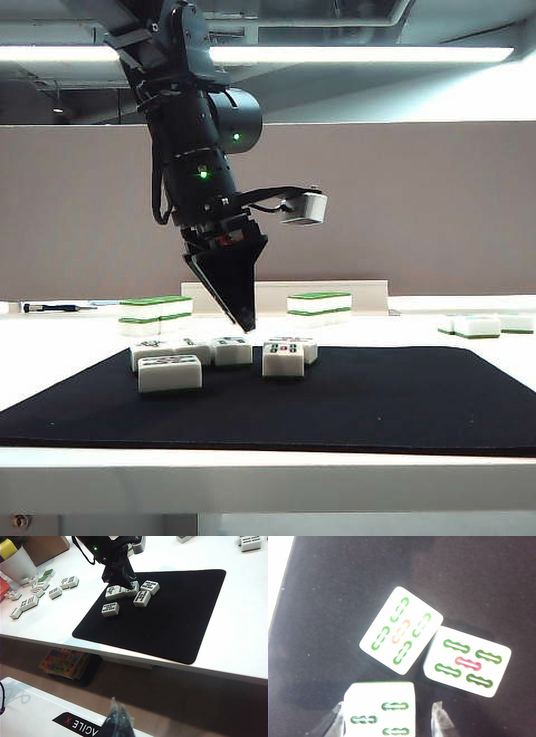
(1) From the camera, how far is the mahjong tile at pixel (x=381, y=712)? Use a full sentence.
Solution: The camera is separated from the mahjong tile at pixel (x=381, y=712) by 5 inches.
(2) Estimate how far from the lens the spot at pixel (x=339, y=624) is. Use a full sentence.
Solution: Seen from the camera, the spot at pixel (x=339, y=624) lies at a depth of 5 inches.
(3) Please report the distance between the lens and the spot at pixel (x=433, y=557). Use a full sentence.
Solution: The z-distance from the camera to the spot at pixel (x=433, y=557) is 5 inches.
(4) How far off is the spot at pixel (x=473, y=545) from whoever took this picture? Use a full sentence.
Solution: Looking through the camera, the spot at pixel (x=473, y=545) is about 5 inches away.
